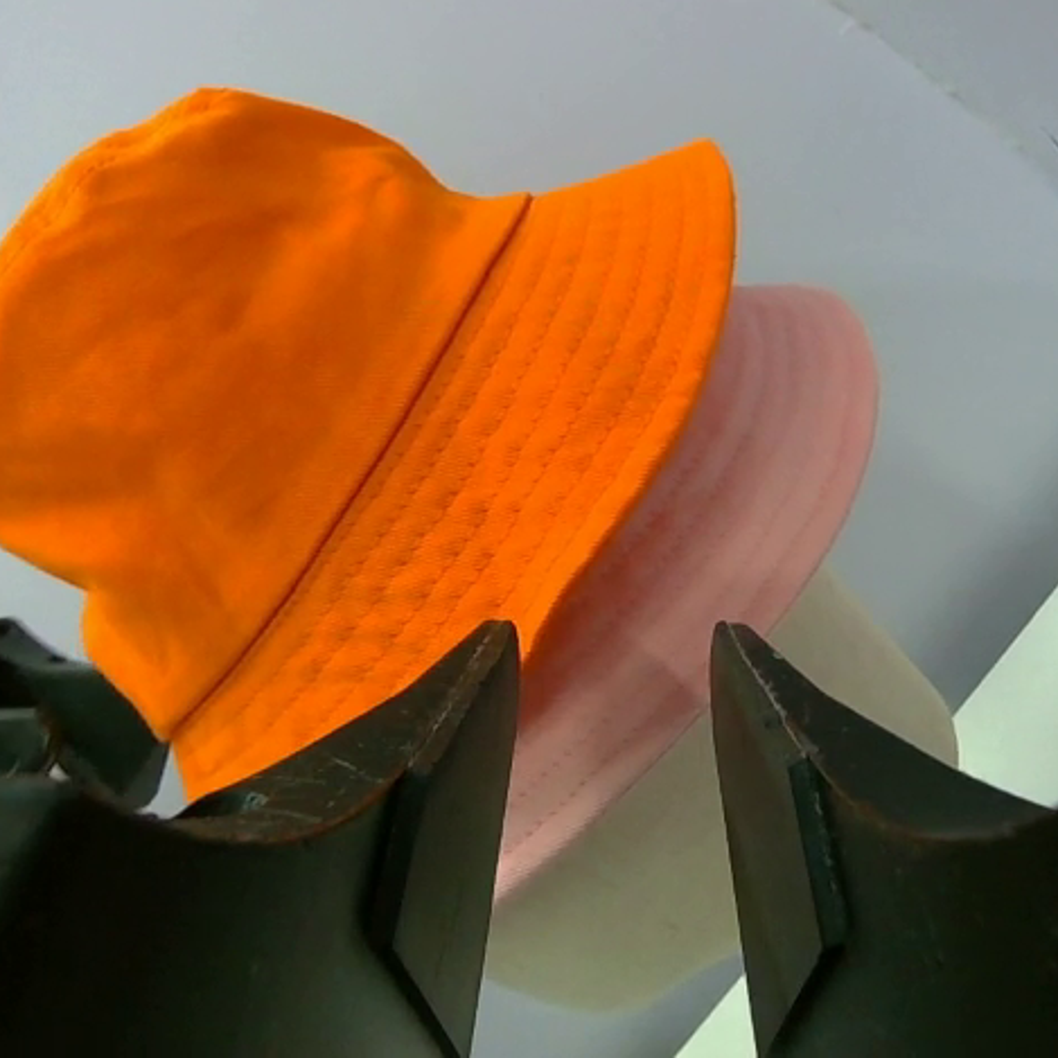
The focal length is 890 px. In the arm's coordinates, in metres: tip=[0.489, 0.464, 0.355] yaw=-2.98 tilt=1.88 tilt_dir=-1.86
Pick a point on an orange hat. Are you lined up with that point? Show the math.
Orange hat: pixel (307, 402)
Going straight down, the gripper lands: right of the picture
Offset right in the picture ~ -0.018 m
Offset up in the picture ~ 0.061 m
Picture right, in the arm's axes = (cos(yaw), sin(yaw)) = (cos(-2.98), sin(-2.98)) = (-0.987, -0.161)
Picture up, in the arm's axes = (-sin(yaw), cos(yaw)) = (0.161, -0.987)
Move = offset right * picture right + offset up * picture up = -0.018 * (-0.987, -0.161) + 0.061 * (0.161, -0.987) = (0.028, -0.057) m
New position = tip + move = (0.489, 0.464) + (0.028, -0.057) = (0.517, 0.407) m
Distance to move = sqrt(0.028**2 + (-0.057)**2) = 0.064 m
Lined up (within 0.02 m)? 0.064 >= 0.02, so no
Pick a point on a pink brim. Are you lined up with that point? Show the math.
Pink brim: pixel (738, 522)
Going straight down, the gripper lands: right of the picture
Offset right in the picture ~ 0.017 m (measured parallel to the ground, though from here the point appears left of the landing spot)
Offset up in the picture ~ 0.057 m
Picture right, in the arm's axes = (cos(yaw), sin(yaw)) = (cos(-2.98), sin(-2.98)) = (-0.987, -0.161)
Picture up, in the arm's axes = (-sin(yaw), cos(yaw)) = (0.161, -0.987)
Move = offset right * picture right + offset up * picture up = 0.017 * (-0.987, -0.161) + 0.057 * (0.161, -0.987) = (-0.008, -0.059) m
New position = tip + move = (0.489, 0.464) + (-0.008, -0.059) = (0.481, 0.405) m
Distance to move = sqrt((-0.008)**2 + (-0.059)**2) = 0.060 m
Lined up (within 0.02 m)? 0.060 >= 0.02, so no
